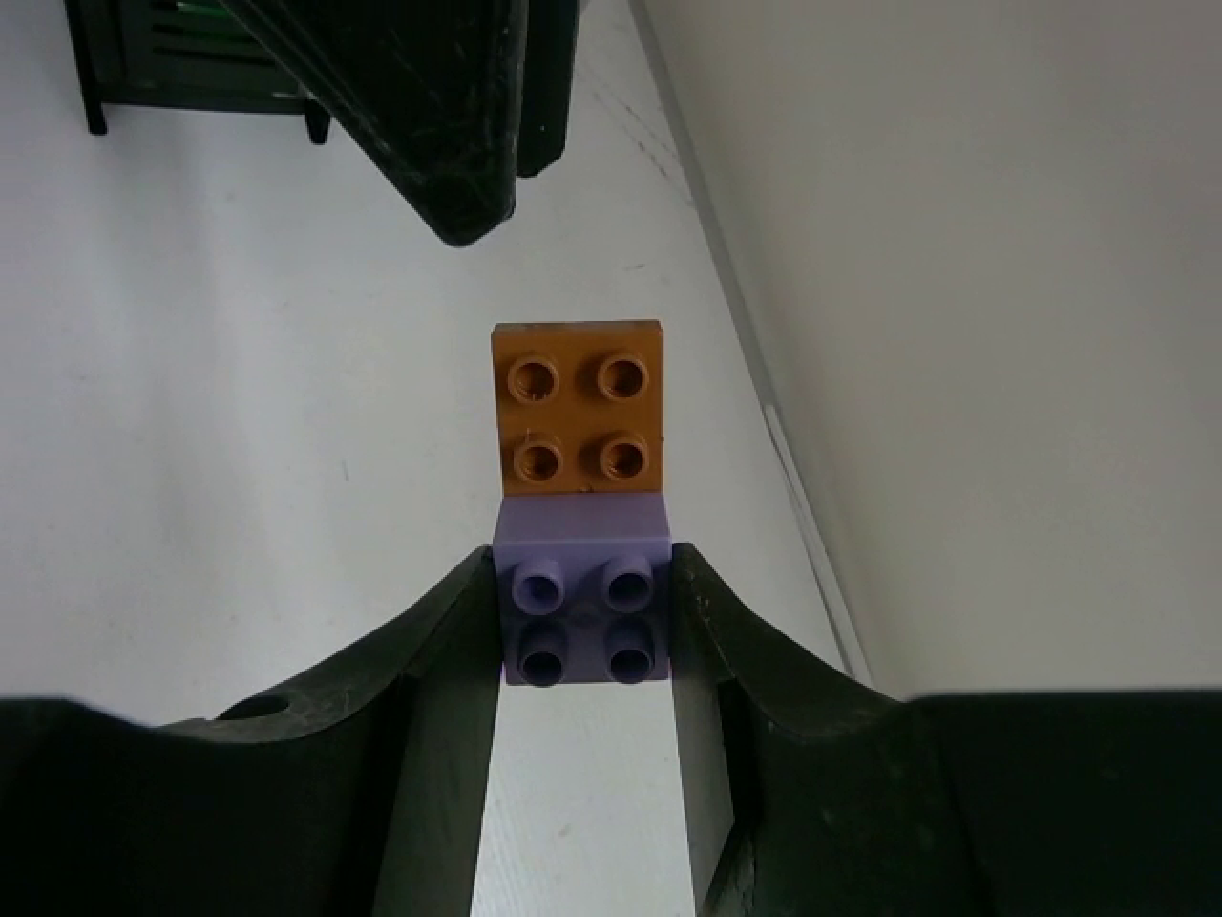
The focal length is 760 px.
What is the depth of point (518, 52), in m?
0.107
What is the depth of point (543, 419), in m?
0.143
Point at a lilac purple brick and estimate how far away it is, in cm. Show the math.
Position in the image: (583, 558)
Edge pixels: (581, 495), (585, 681)
Apparent size = √((585 − 581)² + (681 − 495)²) = 186 px
True size ≈ 3.4 cm
Depth = focal length × true size ÷ apparent size = 760 × 3.4 ÷ 186 = 13.9 cm
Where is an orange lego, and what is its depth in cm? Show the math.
Position in the image: (579, 383)
Edge pixels: (576, 324), (581, 492)
Apparent size = √((581 − 576)² + (492 − 324)²) = 168 px
True size ≈ 3.2 cm
Depth = focal length × true size ÷ apparent size = 760 × 3.2 ÷ 168 = 14.5 cm
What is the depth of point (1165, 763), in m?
0.032
